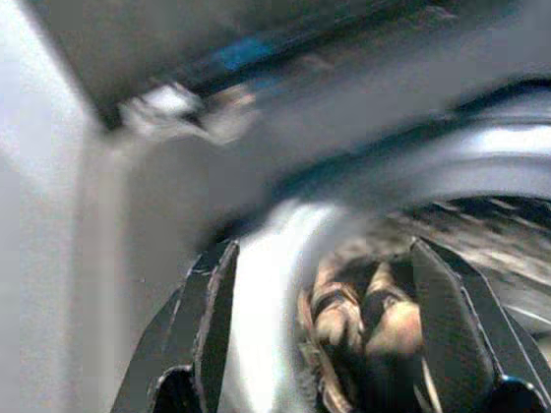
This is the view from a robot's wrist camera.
point (58, 11) camera depth (cm): 23.1
point (29, 21) observed depth (cm): 23.1
Euclidean point (163, 138)–point (441, 303) (cm): 20.1
point (128, 230) z distance from camera (cm): 20.1
distance from camera to point (441, 303) (cm): 9.2
range to point (455, 374) (cm): 8.1
